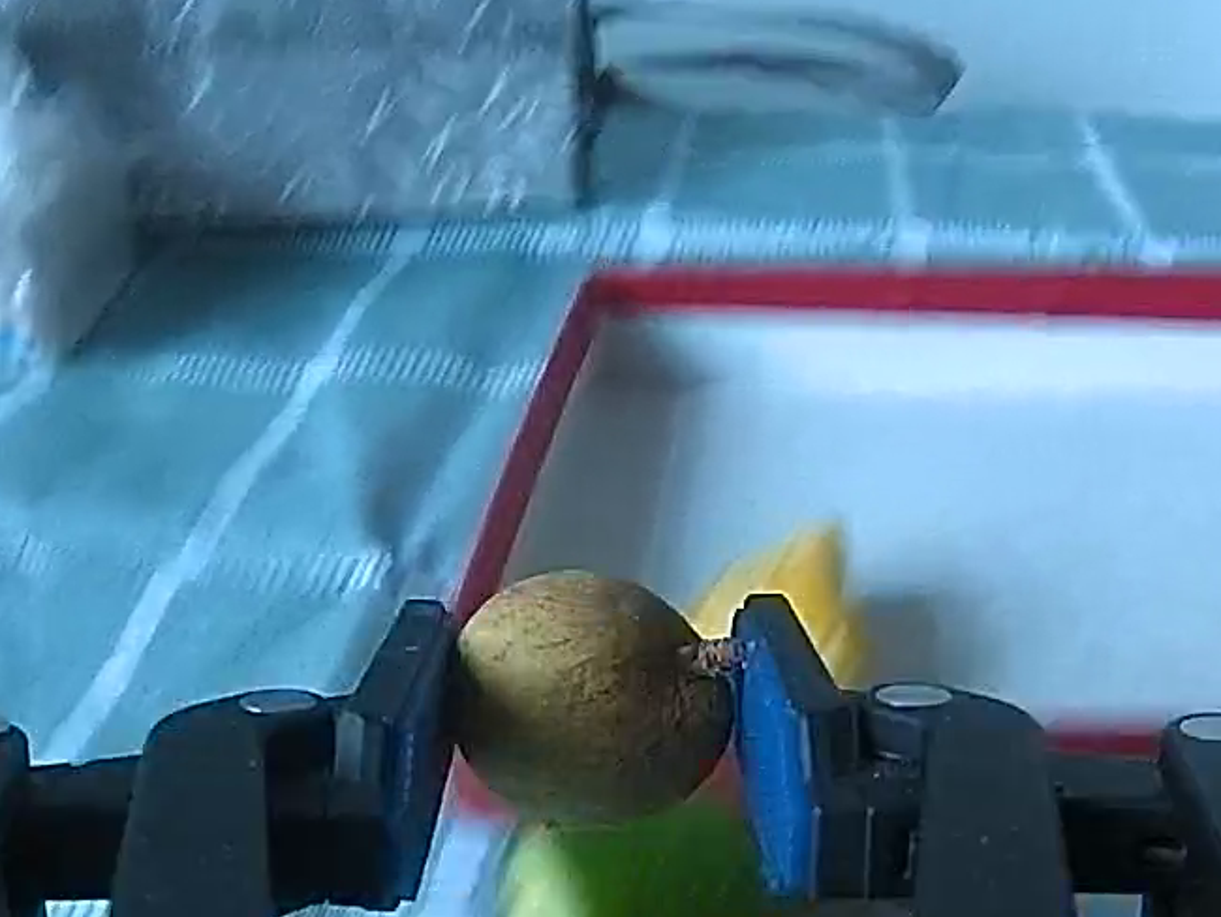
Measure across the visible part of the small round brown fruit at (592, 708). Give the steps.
Real size ≈ 2.5 cm
Endpoints: (592, 574), (592, 822)
Size in the image = 822 - 574 = 248 px
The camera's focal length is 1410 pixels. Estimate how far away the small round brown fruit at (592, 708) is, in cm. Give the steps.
Distance from the camera = focal length × real size / size in the image = 1410 × 2.5 / 248 = 14.2 cm
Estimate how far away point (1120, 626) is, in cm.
28.5
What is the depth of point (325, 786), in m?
0.101
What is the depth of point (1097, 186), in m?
0.539
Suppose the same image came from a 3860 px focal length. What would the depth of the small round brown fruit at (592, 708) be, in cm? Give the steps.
Distance from the camera = focal length × real size / size in the image = 3860 × 2.5 / 248 = 38.9 cm
